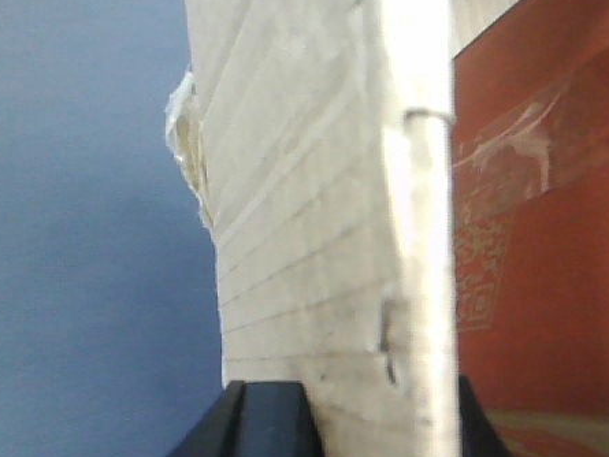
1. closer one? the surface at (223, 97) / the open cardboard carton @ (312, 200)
The open cardboard carton @ (312, 200)
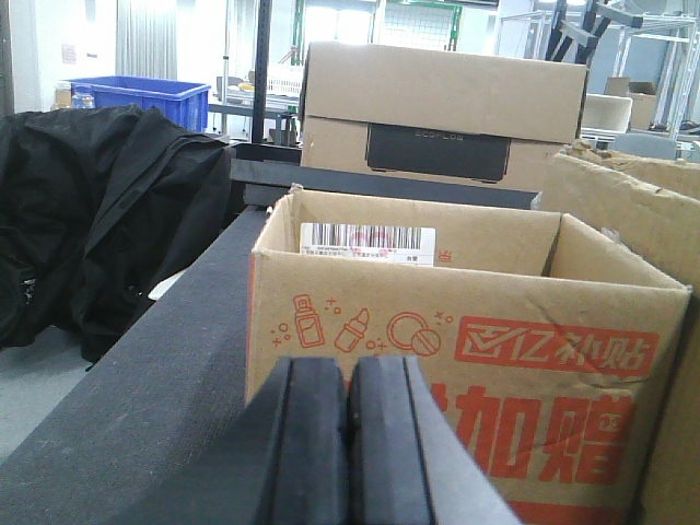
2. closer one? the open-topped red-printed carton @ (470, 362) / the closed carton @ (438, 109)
The open-topped red-printed carton
